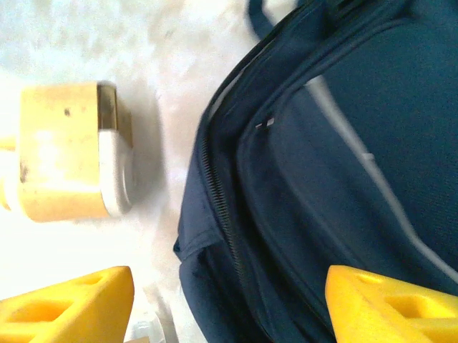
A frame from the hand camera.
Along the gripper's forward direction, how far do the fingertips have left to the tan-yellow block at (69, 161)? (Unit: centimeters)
8.5 centimeters
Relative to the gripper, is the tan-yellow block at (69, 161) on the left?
yep
